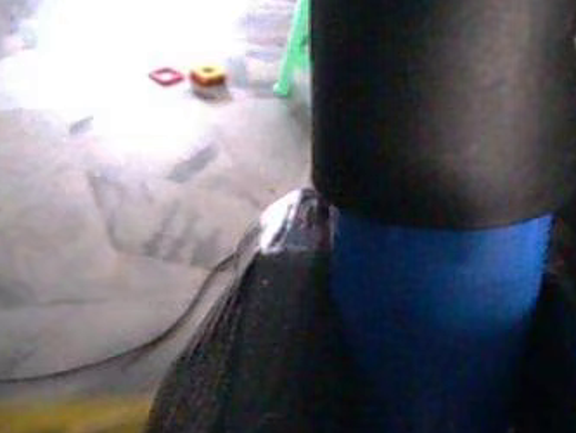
- what is distance of the blue broom handle near <435, 329> to the camera
Tell me briefly.
- It's roughly 6.6 cm from the lens.
- Quick one: pixel <57, 335> nearer the lens than pixel <488, 333>?
- Nope.
- camera to pixel <500, 252> distance pls
Tell me briefly.
- Around 6.3 cm.
- Less than 3 cm between the lens and pixel <447, 196>?
- Nope.
- Give me the depth of pixel <538, 201>. Tell me briefly.
- The camera is 6.3 cm from pixel <538, 201>.
- At what distance from the camera does pixel <469, 179> appear? Tell me briefly.
- Roughly 6.0 cm from the viewpoint.
- please estimate depth for pixel <433, 302>
Tell me briefly.
- About 6.4 cm from the camera.
- Can you measure pixel <469, 179> to the blue broom handle near <435, 329>? Tell me briefly.
- Roughly 1.5 cm in a straight line.
